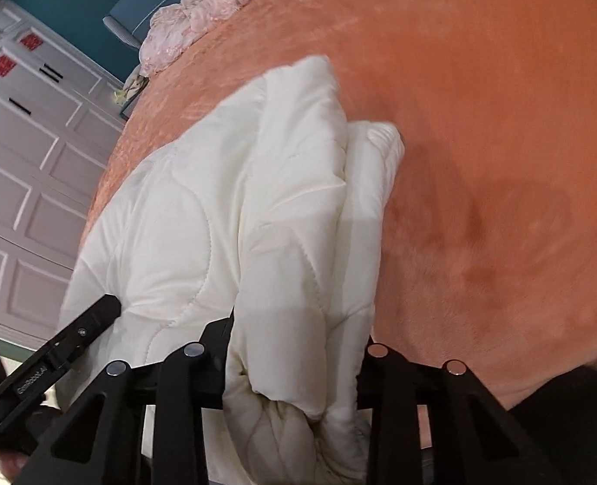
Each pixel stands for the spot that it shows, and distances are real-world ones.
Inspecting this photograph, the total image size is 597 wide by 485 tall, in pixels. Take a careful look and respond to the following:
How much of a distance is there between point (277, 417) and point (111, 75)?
2.443 meters

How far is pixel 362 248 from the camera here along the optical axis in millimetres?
95

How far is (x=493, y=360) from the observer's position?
115 mm

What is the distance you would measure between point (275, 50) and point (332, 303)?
49.9 cm

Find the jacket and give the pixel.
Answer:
(208, 217)

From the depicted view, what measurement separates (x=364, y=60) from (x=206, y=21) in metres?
1.140

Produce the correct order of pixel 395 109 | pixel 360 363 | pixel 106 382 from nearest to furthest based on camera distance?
pixel 106 382
pixel 360 363
pixel 395 109

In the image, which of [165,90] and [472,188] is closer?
[472,188]

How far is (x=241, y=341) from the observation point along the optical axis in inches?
3.09

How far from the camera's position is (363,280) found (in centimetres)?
9.1

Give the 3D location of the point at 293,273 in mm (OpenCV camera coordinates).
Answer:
(-1, 10, 82)

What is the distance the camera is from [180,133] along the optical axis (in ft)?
1.549

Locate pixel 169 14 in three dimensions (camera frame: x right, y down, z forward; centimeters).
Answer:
(-67.8, -123.1, 91.2)

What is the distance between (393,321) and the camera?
0.160 metres

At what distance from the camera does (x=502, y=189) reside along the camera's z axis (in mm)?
145

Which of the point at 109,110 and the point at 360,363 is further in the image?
the point at 109,110

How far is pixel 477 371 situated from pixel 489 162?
0.144 m

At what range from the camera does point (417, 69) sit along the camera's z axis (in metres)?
0.221
